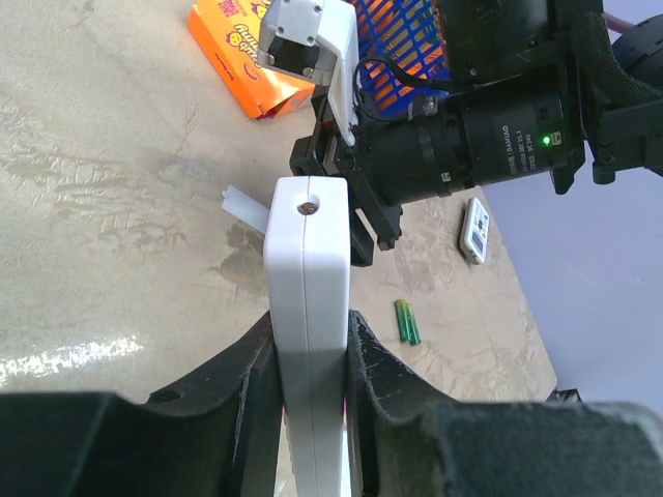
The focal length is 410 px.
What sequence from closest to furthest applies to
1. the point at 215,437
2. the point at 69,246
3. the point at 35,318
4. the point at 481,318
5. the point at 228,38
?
the point at 215,437 < the point at 35,318 < the point at 69,246 < the point at 228,38 < the point at 481,318

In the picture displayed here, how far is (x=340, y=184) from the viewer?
0.350ft

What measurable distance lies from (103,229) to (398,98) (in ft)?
1.209

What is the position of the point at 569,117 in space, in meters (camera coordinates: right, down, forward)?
(0.118, -0.068, 0.203)

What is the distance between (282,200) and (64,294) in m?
0.166

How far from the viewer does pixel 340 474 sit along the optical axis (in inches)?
6.26

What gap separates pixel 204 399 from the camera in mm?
70

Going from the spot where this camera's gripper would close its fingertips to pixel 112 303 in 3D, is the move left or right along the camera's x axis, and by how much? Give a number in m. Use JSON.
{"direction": "left", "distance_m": 0.115}

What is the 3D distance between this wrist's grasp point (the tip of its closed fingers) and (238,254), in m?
0.162

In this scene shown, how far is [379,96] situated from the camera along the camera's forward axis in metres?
0.504

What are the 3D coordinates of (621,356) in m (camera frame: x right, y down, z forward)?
(0.488, 0.181, 0.688)

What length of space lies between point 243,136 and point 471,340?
0.373 meters

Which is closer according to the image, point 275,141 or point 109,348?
point 109,348

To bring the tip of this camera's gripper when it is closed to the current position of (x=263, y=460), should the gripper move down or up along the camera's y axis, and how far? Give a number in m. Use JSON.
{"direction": "down", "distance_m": 0.024}

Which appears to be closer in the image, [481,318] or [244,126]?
[244,126]

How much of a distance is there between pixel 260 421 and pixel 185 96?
0.955 feet

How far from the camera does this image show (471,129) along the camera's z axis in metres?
0.216

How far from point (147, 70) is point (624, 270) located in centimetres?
75.4

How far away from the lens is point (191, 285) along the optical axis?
258mm

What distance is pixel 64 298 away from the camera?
204 mm

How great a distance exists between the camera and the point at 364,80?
518 mm

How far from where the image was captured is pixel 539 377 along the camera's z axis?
650 mm

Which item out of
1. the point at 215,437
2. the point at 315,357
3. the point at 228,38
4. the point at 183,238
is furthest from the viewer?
the point at 228,38

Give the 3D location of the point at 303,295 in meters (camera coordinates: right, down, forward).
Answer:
(-0.008, 0.010, 0.096)

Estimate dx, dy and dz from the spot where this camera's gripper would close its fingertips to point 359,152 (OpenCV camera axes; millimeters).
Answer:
(21, -81, 82)

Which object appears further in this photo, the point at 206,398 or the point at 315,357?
the point at 315,357

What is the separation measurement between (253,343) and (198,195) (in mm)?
208
